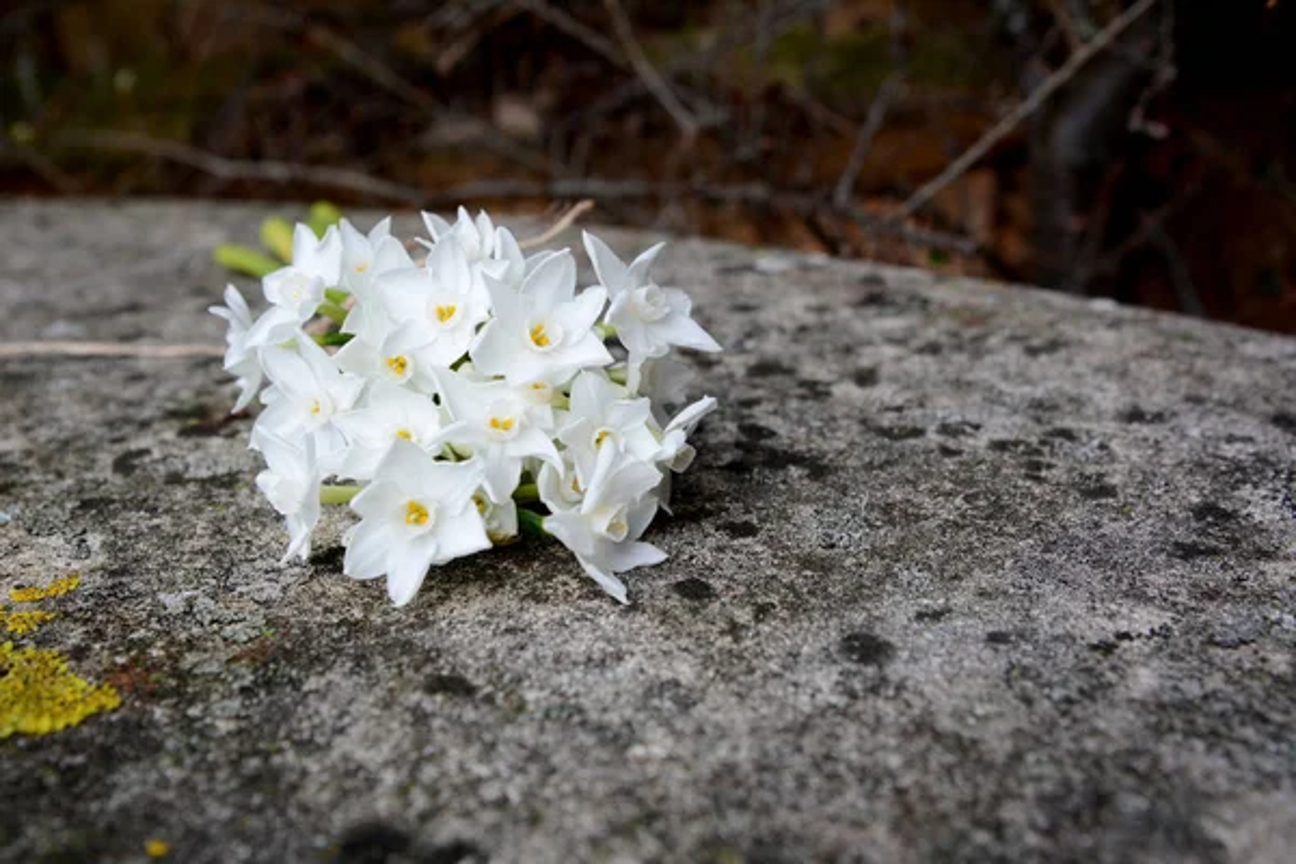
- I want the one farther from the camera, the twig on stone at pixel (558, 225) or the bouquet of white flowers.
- The twig on stone
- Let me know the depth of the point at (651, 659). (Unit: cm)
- ~34.8 cm
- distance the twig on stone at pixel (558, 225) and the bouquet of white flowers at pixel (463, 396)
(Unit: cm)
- ~9.9 cm
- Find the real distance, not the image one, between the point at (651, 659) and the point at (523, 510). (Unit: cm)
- ~4.8 cm
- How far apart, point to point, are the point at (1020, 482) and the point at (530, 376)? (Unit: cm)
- ~12.3 cm
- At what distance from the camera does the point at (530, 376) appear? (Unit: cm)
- ~36.6 cm
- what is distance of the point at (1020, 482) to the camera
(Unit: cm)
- ~41.3 cm
